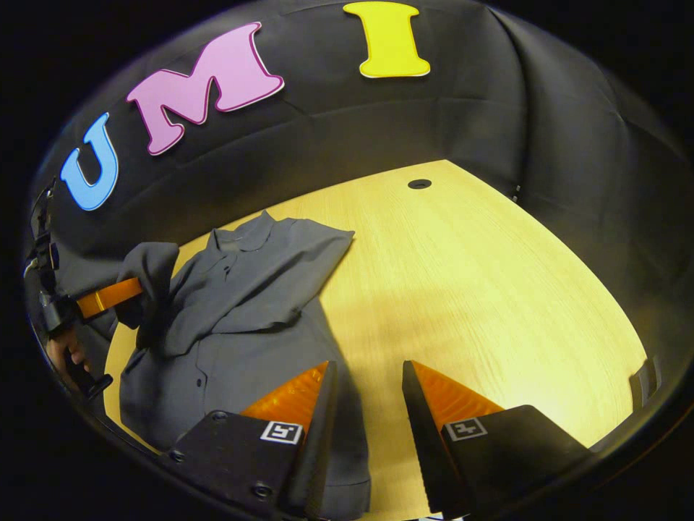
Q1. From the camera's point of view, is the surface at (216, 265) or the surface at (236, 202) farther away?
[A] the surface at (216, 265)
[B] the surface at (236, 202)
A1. B

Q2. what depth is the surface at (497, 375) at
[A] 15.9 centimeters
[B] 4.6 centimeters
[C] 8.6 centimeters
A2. A

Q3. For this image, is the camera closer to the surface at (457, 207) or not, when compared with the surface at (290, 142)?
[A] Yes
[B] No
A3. A

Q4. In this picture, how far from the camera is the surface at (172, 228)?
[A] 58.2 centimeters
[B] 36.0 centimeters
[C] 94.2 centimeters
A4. A

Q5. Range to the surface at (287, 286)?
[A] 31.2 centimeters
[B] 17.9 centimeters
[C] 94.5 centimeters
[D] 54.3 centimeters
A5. A

